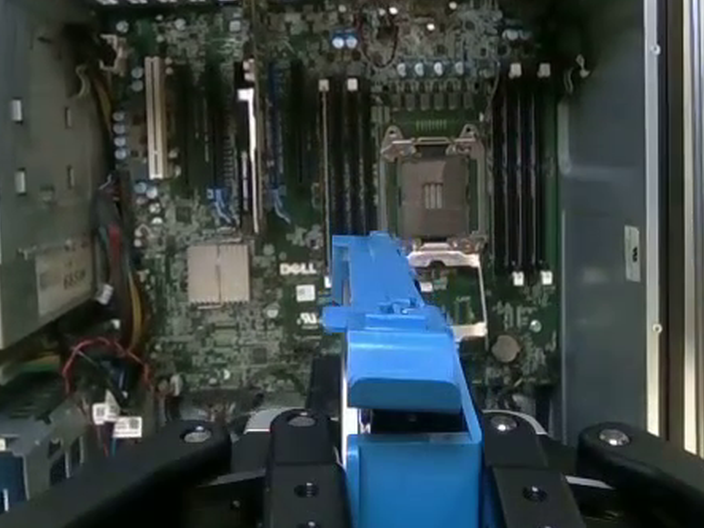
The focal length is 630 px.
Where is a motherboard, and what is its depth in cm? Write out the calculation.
Position in the image: (277, 131)
Endpoints: (126, 189), (557, 187)
Span in the image = sqrt((557 - 126)**2 + (189 - 187)**2) = 431 px
Actual span ~ 31.4 cm
Distance = focal length * actual span / span in the image = 630 * 31.4 / 431 = 45.9 cm
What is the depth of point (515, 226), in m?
0.462
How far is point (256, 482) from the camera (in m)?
0.105
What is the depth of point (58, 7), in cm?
38.4
